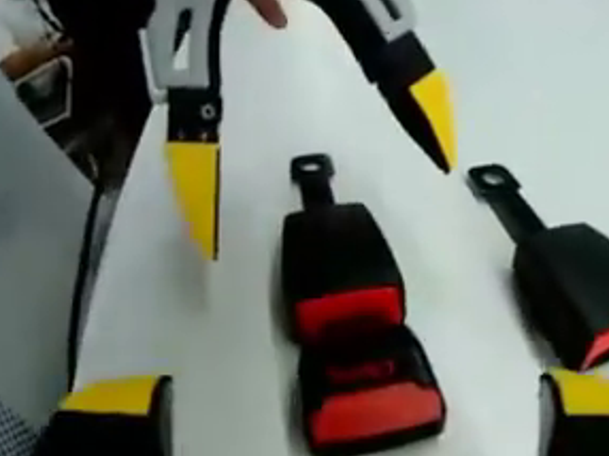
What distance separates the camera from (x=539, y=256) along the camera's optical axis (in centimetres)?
18.4

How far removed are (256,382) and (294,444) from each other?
3.4 centimetres

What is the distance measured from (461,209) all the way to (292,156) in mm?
127

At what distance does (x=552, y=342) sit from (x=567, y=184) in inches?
5.34

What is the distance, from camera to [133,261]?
0.252 meters

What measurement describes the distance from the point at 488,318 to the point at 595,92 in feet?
1.027

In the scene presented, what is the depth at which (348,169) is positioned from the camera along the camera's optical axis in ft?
0.987

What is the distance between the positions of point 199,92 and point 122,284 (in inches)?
4.91

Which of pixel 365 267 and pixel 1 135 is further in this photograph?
pixel 1 135

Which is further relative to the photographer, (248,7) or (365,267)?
(248,7)

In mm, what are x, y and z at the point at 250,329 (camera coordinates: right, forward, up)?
(-26, 207, -48)

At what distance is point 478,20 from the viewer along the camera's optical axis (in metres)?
0.566

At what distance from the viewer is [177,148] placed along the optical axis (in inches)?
6.85

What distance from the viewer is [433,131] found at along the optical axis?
192 mm

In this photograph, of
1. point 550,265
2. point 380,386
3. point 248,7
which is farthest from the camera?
point 248,7

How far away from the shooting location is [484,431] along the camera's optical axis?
0.499 feet

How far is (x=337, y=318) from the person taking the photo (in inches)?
7.07

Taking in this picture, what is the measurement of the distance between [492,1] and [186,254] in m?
0.697

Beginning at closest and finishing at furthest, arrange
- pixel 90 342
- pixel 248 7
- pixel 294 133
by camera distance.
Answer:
pixel 90 342, pixel 294 133, pixel 248 7

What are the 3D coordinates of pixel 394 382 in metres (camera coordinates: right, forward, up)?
(0.030, 0.145, -0.053)

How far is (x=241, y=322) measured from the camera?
0.211 meters

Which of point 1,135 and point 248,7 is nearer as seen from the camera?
point 1,135

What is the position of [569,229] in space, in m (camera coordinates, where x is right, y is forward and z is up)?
(0.131, 0.195, -0.003)
